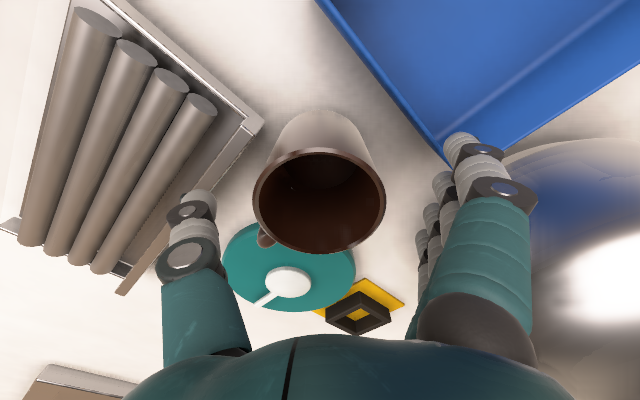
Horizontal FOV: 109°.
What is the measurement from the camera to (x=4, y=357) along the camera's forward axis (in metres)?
0.52

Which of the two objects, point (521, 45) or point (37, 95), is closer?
point (521, 45)

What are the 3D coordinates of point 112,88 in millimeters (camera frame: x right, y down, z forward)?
(-138, -74, 153)

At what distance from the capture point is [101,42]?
141mm

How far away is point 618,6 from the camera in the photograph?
15.1 cm

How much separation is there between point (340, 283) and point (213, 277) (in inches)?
9.74

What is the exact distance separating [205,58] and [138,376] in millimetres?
782

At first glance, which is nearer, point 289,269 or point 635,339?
point 635,339

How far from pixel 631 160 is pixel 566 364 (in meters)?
0.13

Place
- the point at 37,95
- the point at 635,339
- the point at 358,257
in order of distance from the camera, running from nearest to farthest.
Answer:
the point at 635,339, the point at 37,95, the point at 358,257

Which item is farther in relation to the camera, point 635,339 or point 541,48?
point 541,48

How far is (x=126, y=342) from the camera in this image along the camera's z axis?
46.7 centimetres

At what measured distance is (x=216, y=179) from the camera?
7.33 inches

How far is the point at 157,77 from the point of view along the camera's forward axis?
5.90 inches

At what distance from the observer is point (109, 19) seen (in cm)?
15.6

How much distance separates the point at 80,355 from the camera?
50.8 cm

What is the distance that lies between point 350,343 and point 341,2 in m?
0.19

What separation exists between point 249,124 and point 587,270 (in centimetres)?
21.9

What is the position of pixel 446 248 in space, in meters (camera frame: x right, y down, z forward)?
(0.034, 0.013, 0.061)

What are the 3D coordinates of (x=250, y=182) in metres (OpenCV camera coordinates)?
(-0.073, -0.018, 0.240)

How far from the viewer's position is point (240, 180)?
23.9 cm

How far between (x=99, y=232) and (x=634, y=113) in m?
0.51

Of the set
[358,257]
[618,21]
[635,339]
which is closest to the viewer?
[635,339]
